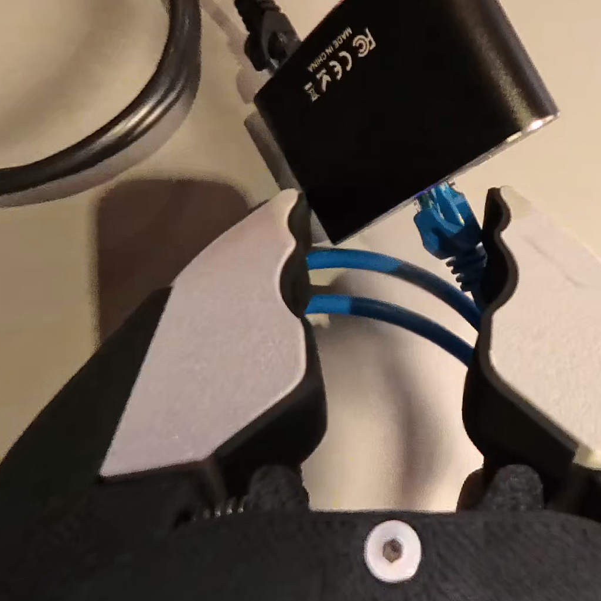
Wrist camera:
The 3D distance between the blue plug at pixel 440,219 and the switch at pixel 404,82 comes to 1.4 in.
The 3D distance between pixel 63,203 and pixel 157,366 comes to 4.2 in.
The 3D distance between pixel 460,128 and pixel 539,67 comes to 5.4 in.
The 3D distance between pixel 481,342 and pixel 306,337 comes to 1.2 in.
